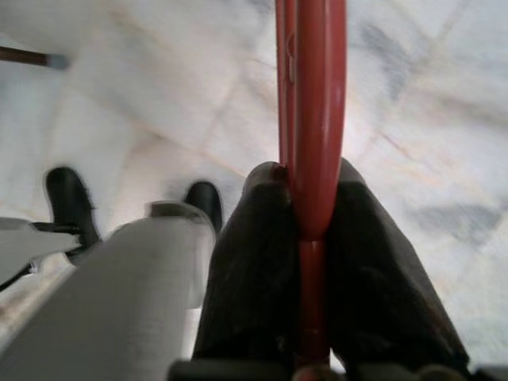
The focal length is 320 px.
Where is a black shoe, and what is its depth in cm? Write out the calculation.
Position in the image: (71, 205)
Edge pixels: (52, 221), (91, 206)
Size in the image = sqrt((91 - 52)^2 + (221 - 206)^2) = 42 px
Real size ≈ 8.0 cm
Distance from the camera = focal length * real size / size in the image = 320 * 8.0 / 42 = 61.0 cm
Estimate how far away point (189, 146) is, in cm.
61.8
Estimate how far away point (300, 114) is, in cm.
5.9
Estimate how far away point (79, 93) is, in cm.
59.4
